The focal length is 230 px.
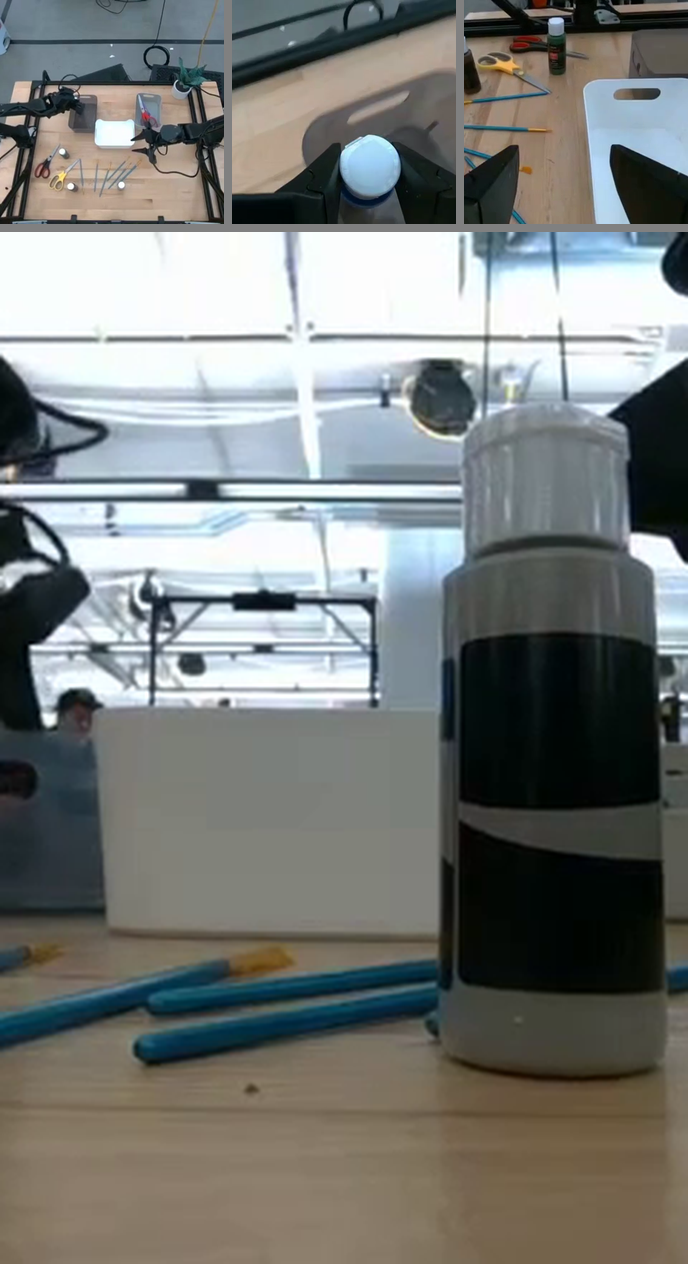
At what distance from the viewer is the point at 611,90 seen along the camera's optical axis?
0.968 feet

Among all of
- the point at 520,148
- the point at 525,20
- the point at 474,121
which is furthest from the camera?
the point at 525,20

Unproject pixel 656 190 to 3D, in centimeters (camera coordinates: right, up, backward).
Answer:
(2.4, -2.4, -7.4)

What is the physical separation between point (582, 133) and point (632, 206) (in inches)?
9.57

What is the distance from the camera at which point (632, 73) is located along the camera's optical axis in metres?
0.409

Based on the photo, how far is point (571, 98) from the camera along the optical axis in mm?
388

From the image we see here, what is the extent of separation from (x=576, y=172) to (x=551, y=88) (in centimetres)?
17.4

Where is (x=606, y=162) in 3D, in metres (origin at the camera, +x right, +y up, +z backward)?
(0.037, -0.063, -0.294)

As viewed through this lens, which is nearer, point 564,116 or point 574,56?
point 564,116

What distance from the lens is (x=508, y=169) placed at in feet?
0.267

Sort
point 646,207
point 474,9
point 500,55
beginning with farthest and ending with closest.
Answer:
point 474,9 > point 500,55 > point 646,207

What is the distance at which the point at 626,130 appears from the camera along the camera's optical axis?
336mm

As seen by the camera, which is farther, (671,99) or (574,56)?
(574,56)

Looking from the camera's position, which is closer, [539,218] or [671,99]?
[539,218]

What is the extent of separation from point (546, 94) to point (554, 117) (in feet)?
0.194

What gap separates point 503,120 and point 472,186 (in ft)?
0.967

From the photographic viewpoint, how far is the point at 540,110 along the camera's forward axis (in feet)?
1.191

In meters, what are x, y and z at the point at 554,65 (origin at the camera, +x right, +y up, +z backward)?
(-0.042, 0.087, -0.423)

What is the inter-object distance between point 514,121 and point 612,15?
0.385 metres

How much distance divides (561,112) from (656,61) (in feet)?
0.682

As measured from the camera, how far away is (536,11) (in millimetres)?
647

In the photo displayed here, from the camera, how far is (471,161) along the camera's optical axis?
0.283 meters

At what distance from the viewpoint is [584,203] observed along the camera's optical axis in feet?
0.836
